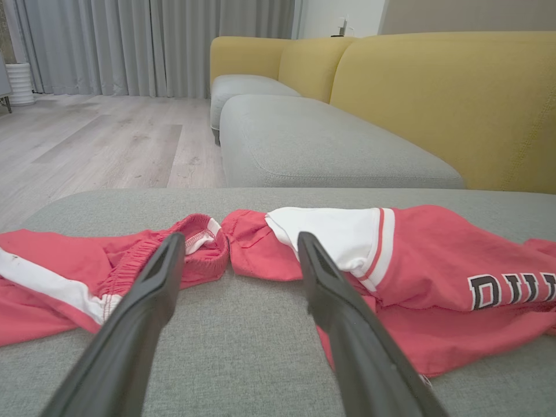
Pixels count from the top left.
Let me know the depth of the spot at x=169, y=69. Approximately 127.6 in
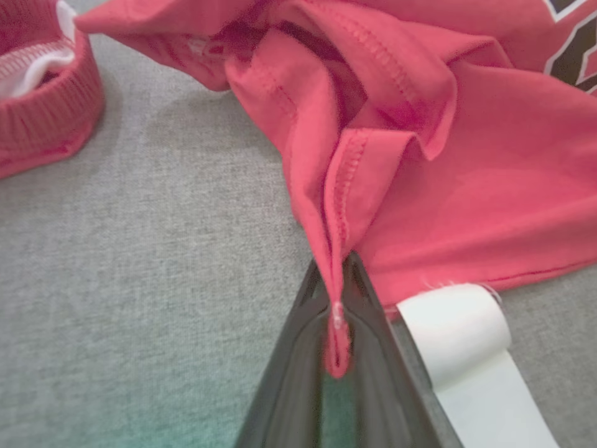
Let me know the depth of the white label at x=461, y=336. Approximately 3.1 in
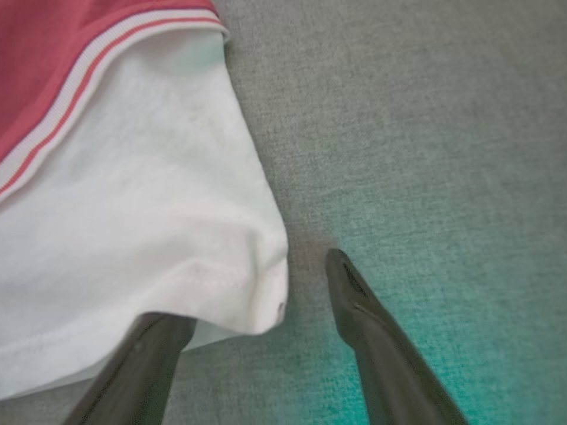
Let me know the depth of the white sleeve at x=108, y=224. Approximately 3.9 in
